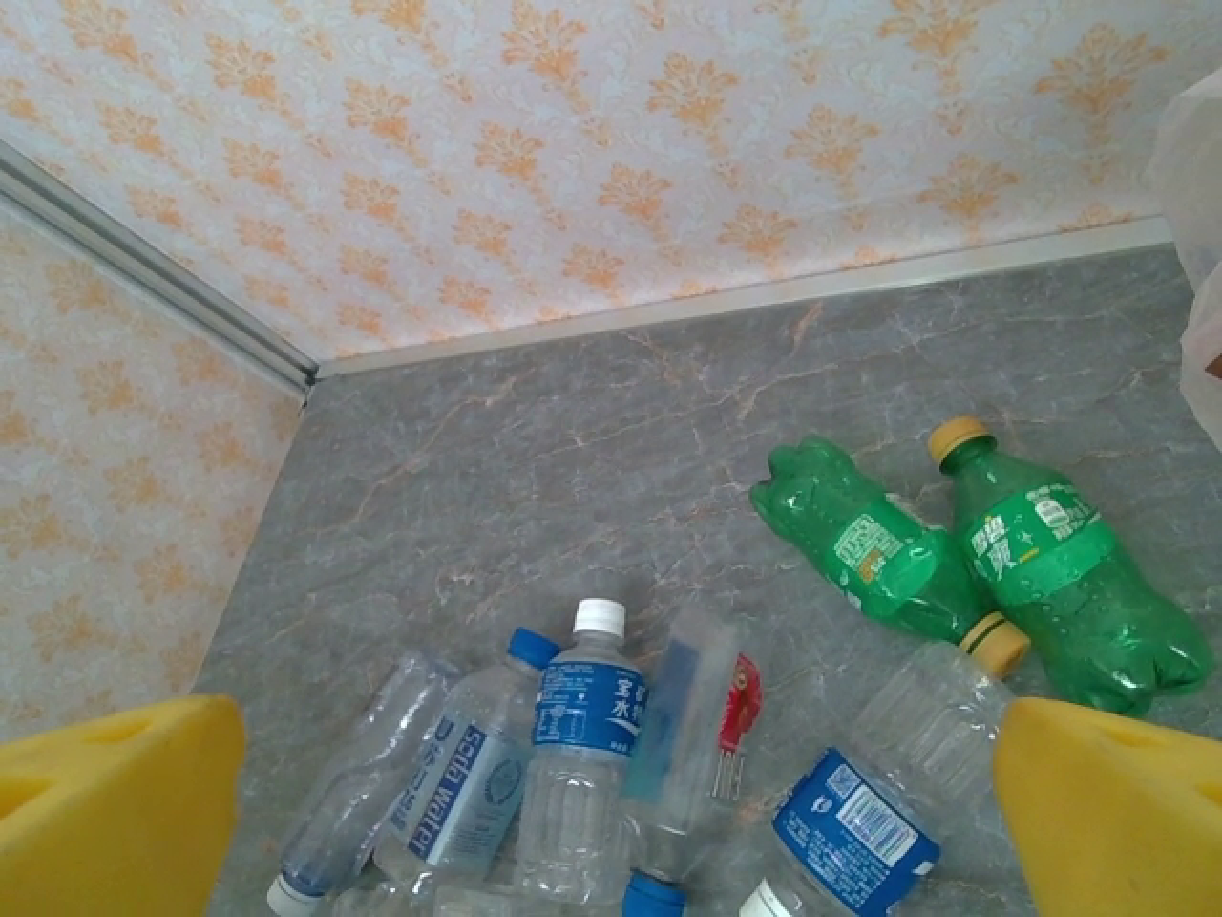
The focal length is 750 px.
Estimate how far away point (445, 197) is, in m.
0.583
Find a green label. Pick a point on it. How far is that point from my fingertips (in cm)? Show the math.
Where the fingertips would meet: pixel (621, 733), depth: about 9.3 cm
Green label: pixel (1041, 539), depth: about 34.0 cm
Ahead = object depth - fingertip depth = 34.0 - 9.3 = 24.7 cm
Right of the fingertips: about 19.4 cm
Down from the fingertips: about 0.5 cm
Total distance = sqrt(ahead^2 + right^2 + down^2) = sqrt(24.7^2 + 19.4^2 + 0.5^2) = 31.4 cm
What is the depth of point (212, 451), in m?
0.788
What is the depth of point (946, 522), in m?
0.421
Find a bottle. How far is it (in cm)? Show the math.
Location: (1114, 644)
Edge pixels: (934, 434), (1155, 692)
Apparent size = sqrt((1155 - 934)^2 + (692 - 434)^2) = 340 px
Real size: about 15.6 cm
Distance from the camera = focal length * real size / apparent size = 750 * 15.6 / 340 = 34.4 cm
